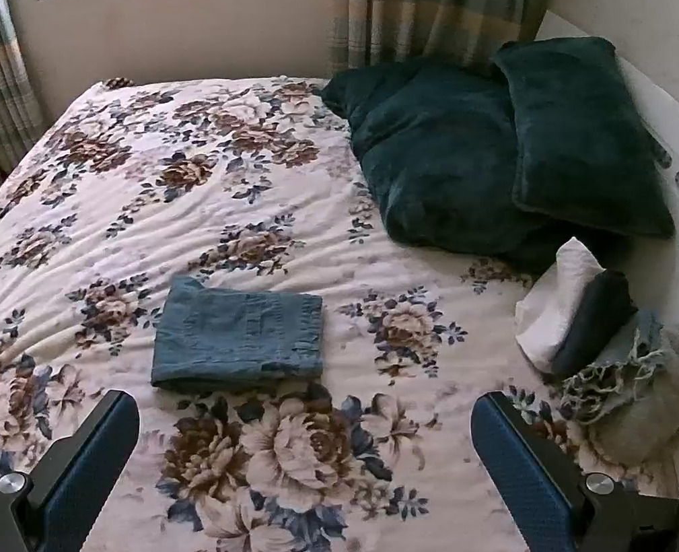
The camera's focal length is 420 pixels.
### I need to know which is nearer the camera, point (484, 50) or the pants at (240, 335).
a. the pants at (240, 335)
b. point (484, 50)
a.

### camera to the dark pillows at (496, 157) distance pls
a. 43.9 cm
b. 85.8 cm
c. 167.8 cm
b.

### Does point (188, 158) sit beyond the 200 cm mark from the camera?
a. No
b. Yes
a.

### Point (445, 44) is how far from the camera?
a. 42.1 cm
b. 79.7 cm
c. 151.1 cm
c.

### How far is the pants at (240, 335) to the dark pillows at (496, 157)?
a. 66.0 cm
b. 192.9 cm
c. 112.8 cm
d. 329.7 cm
a.

